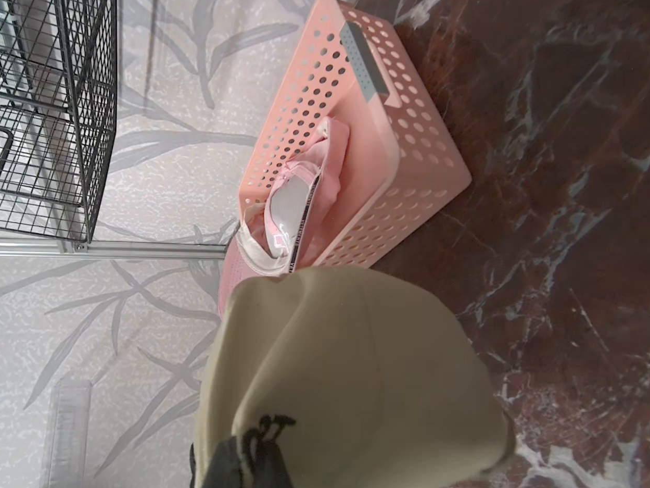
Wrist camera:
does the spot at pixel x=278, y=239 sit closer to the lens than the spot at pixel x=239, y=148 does yes
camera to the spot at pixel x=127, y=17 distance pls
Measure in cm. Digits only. 39.2
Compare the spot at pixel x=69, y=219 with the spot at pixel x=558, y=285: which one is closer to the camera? spot at pixel x=558, y=285
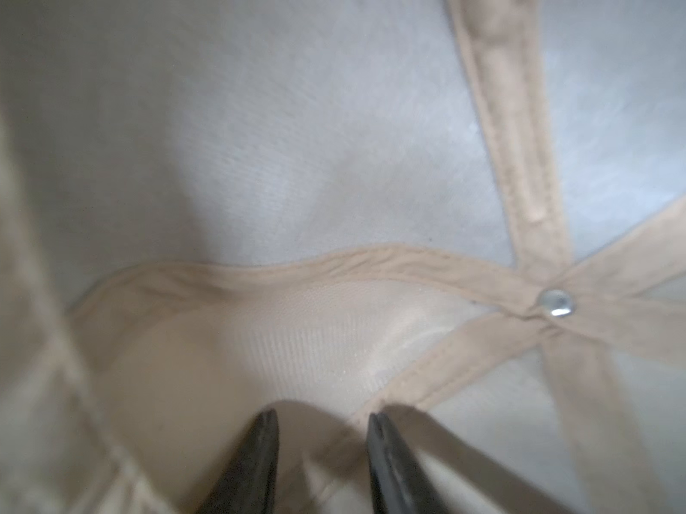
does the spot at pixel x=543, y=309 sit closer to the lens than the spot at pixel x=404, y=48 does no
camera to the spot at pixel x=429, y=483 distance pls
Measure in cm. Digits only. 6.5
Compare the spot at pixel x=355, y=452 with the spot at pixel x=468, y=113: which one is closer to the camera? spot at pixel x=468, y=113
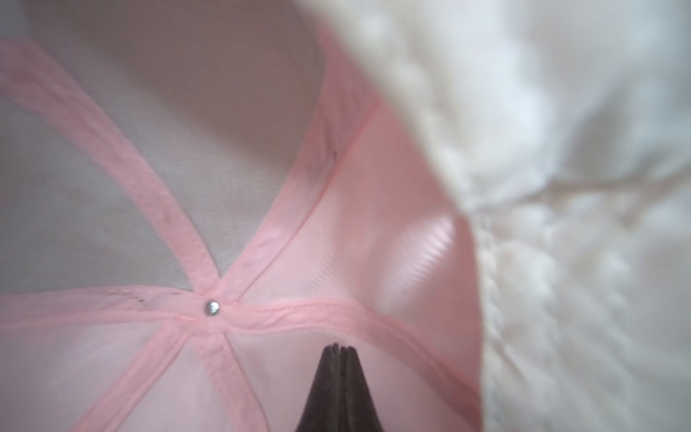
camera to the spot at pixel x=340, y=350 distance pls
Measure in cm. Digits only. 8.8
